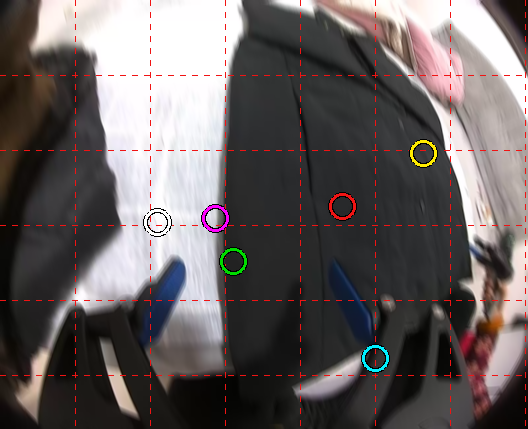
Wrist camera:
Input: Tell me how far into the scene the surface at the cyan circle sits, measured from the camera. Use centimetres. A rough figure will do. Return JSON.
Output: {"answer_cm": 4}
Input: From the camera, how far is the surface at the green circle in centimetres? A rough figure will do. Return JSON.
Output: {"answer_cm": 13}
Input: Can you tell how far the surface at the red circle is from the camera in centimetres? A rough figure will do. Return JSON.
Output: {"answer_cm": 17}
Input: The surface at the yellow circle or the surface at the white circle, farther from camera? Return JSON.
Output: {"answer": "surface at the yellow circle"}
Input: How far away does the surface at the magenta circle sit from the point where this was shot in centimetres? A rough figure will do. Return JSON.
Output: {"answer_cm": 14}
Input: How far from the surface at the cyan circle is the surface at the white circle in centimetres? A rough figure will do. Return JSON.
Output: {"answer_cm": 14}
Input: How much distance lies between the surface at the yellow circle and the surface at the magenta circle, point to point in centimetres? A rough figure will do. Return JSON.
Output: {"answer_cm": 40}
